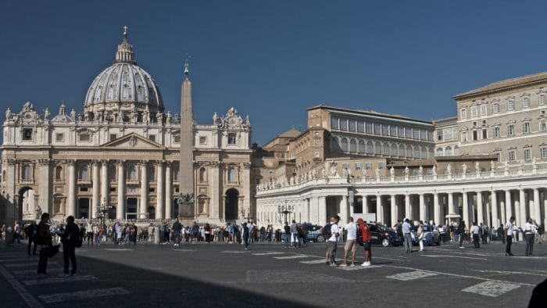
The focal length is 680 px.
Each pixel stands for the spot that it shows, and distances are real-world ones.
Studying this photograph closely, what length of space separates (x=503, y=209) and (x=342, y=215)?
1473cm

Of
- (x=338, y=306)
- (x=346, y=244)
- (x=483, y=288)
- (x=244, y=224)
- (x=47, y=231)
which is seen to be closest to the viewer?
(x=338, y=306)

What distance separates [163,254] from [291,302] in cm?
1635

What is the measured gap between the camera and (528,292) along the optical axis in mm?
13062

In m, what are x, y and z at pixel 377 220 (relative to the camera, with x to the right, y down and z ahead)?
(9.89, 6.26, 64.81)

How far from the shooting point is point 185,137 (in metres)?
42.3

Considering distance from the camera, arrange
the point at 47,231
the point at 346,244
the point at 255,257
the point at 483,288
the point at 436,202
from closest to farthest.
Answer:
the point at 483,288
the point at 47,231
the point at 346,244
the point at 255,257
the point at 436,202

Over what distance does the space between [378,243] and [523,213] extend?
24.8 metres

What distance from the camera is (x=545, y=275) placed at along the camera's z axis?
1656 cm

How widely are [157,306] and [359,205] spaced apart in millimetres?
63522

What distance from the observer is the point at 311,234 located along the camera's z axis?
48.7 metres

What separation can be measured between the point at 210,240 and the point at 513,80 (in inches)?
1636

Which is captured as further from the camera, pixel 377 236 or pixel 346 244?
pixel 377 236

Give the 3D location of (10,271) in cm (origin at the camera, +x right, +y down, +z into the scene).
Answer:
(-693, 310, 1802)

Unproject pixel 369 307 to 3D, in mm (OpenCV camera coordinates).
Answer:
(1533, 2459, 10953)

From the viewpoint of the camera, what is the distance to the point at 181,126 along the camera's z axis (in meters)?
42.6

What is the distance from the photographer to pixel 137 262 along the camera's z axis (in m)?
21.8

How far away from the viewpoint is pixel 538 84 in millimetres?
69750

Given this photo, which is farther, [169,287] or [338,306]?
[169,287]

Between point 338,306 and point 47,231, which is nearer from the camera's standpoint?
point 338,306

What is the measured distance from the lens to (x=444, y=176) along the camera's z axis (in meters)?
62.0

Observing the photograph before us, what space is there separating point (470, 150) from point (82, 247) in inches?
2065

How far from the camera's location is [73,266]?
53.1 ft
